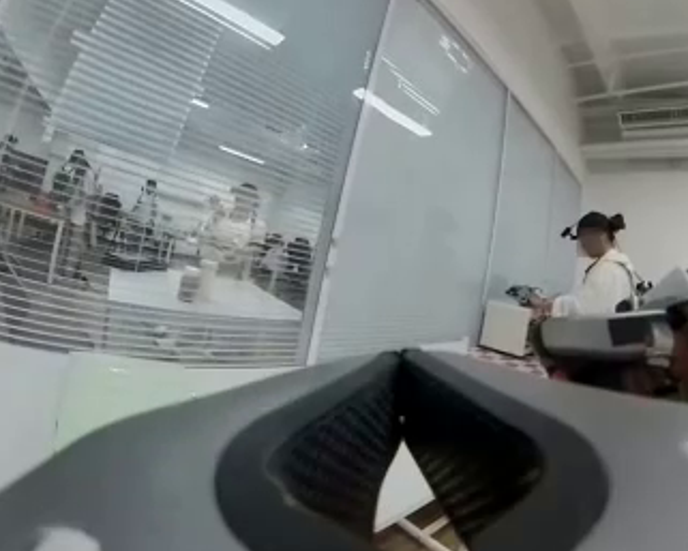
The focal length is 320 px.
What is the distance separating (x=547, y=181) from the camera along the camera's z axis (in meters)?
2.18

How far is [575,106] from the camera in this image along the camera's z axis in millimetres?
2576

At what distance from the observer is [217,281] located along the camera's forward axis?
2.843 feet

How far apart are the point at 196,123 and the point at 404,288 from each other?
934 millimetres

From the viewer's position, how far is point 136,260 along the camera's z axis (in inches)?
29.00

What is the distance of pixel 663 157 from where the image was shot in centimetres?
228.7

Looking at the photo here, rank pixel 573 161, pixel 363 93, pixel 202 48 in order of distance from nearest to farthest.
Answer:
pixel 202 48 < pixel 363 93 < pixel 573 161

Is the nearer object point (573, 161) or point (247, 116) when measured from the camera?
point (247, 116)

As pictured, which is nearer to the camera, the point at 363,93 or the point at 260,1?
the point at 260,1

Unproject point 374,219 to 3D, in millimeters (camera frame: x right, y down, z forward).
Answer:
(104, -195, 1126)

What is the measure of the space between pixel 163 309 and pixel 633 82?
4.08 m

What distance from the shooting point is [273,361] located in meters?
1.02

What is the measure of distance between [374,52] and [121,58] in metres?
0.82

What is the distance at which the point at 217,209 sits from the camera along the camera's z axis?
2.700ft

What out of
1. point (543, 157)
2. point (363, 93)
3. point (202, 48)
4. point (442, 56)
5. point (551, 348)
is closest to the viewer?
point (551, 348)

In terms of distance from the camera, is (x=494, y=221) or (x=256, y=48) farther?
(x=494, y=221)

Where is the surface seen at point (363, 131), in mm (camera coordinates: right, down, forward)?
(58, -486, 1024)

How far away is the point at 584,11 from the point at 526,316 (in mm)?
2443

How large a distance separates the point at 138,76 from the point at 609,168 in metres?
4.23

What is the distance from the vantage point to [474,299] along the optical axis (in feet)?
5.45

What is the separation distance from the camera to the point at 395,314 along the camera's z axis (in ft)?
4.21

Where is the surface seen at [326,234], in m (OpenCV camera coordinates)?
(-0.056, -0.128, 1.036)

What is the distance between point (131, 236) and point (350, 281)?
2.180 feet
